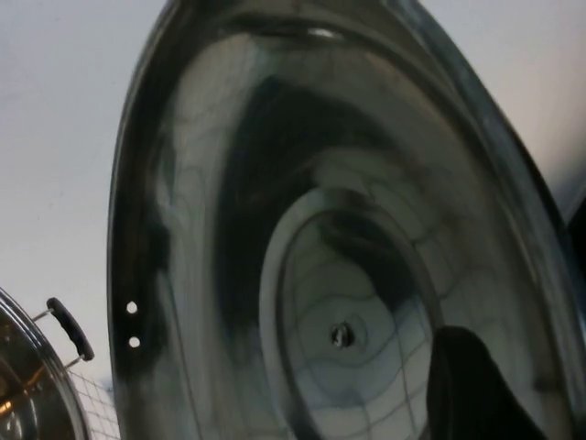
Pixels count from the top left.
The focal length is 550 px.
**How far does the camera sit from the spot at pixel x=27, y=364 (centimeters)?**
Roughly 57.4 centimeters from the viewpoint.

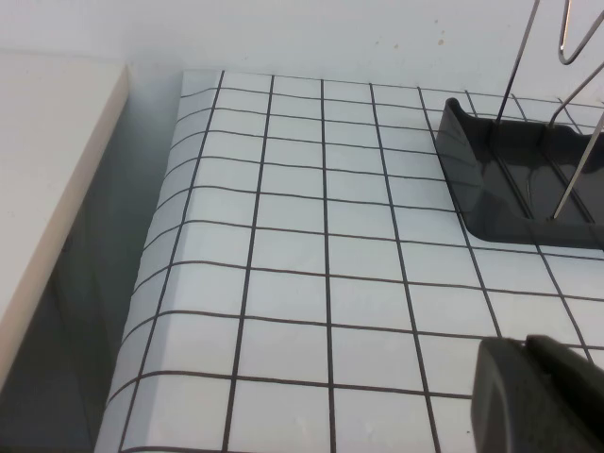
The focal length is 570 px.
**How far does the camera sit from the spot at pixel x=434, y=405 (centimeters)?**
Roughly 29.4 centimeters from the viewpoint.

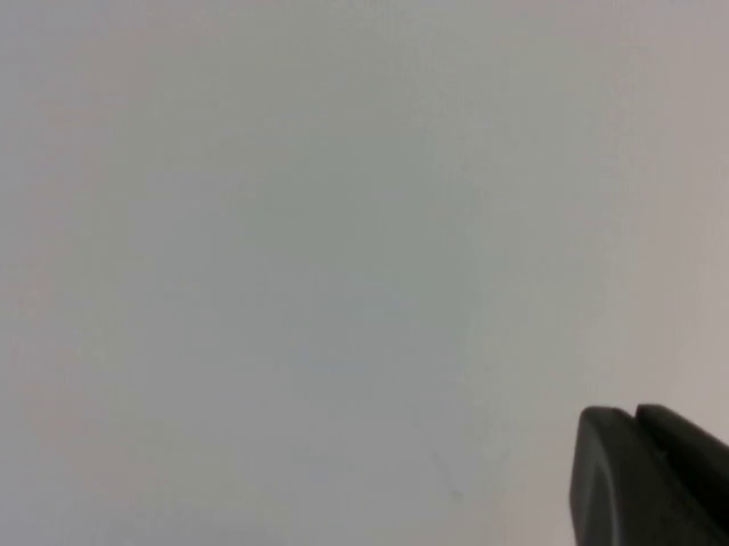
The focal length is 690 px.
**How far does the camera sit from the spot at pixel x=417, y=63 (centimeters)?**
Roughly 47.2 centimeters from the viewpoint.

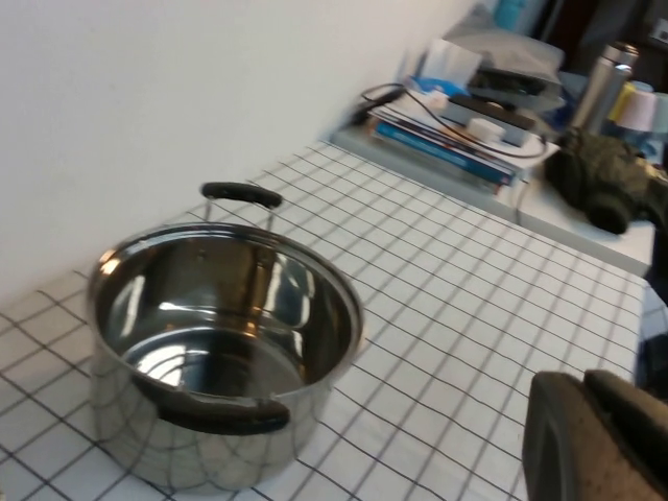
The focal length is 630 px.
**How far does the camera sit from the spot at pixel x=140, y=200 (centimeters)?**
Roughly 73.8 centimeters from the viewpoint.

